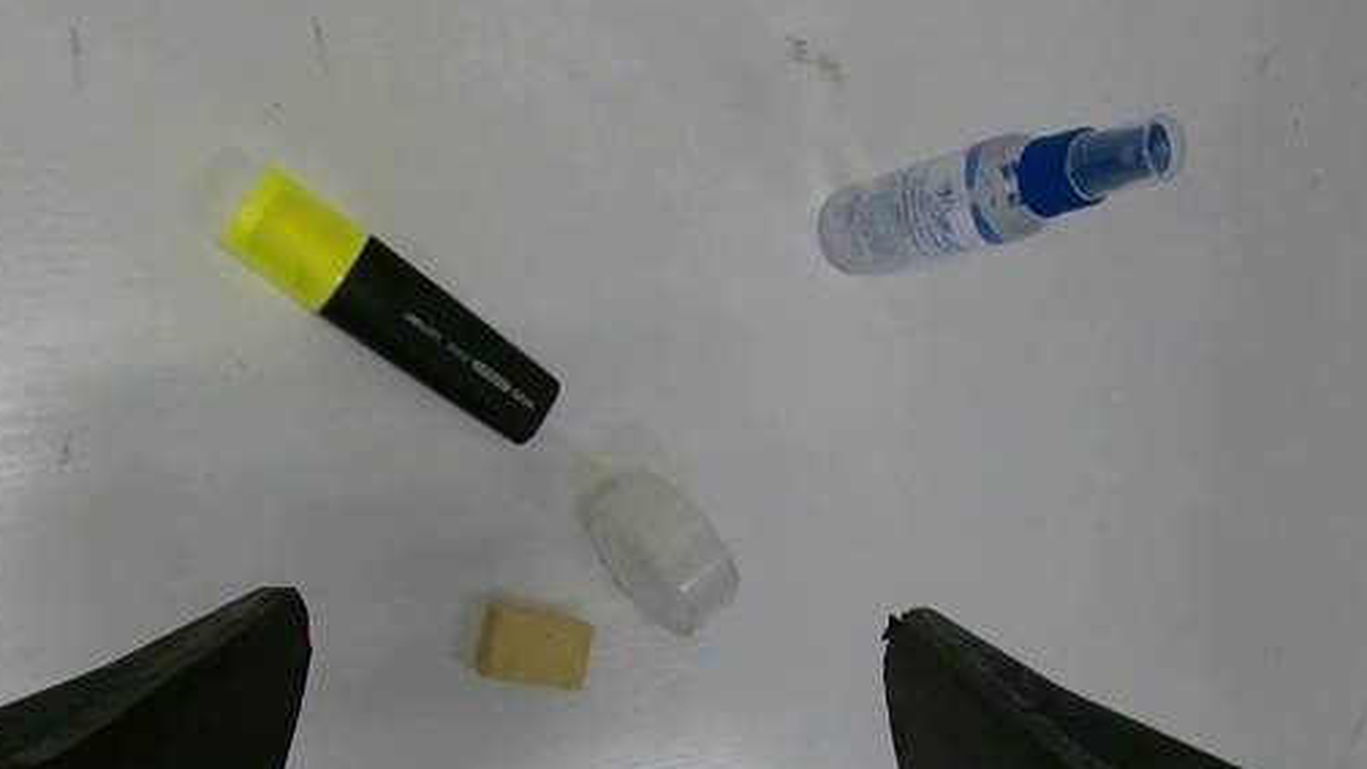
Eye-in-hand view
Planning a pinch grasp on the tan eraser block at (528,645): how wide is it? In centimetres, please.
2.2 centimetres
